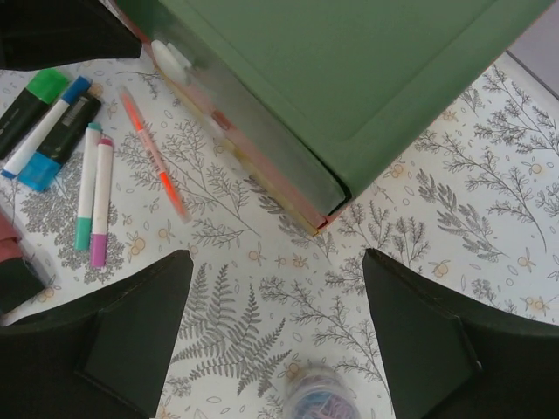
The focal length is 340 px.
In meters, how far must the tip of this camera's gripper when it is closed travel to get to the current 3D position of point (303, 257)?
0.171

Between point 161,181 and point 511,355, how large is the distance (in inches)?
12.54

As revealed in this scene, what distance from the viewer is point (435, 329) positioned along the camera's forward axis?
8.2 cm

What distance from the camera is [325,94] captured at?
0.106 metres

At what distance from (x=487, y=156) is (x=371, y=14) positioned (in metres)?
0.274

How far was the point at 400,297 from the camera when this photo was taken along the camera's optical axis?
106 millimetres

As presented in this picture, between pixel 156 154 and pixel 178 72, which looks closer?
pixel 178 72

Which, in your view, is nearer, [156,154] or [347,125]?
[347,125]

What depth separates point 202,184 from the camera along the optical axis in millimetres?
329

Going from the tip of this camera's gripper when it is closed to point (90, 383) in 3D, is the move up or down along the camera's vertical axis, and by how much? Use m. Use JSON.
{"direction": "down", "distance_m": 0.017}

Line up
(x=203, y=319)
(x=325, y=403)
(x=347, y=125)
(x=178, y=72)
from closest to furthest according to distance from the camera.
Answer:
(x=347, y=125) → (x=178, y=72) → (x=325, y=403) → (x=203, y=319)

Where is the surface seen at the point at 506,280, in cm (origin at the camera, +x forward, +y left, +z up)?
(30.8, -20.6, -6.1)

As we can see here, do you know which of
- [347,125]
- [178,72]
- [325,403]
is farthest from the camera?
[325,403]

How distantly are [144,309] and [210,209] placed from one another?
9.05 inches

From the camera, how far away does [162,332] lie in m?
0.113

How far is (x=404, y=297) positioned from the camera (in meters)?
0.101

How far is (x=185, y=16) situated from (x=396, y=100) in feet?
0.236

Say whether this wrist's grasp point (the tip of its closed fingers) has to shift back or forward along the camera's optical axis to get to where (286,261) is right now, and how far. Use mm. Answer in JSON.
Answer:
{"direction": "forward", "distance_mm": 168}

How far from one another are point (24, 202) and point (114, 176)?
3.66 inches

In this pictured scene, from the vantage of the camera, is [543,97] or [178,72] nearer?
[178,72]

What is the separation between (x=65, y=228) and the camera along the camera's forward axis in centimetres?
32.7

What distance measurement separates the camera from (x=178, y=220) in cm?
32.5

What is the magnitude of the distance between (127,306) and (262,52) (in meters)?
0.084

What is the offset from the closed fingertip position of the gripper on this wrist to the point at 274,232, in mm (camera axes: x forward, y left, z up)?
(171, 3, 1)

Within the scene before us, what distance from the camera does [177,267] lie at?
13.0 centimetres

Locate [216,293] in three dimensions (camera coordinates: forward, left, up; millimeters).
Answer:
(315, 58, -74)

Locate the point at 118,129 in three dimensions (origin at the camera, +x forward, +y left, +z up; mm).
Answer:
(340, 161, 83)
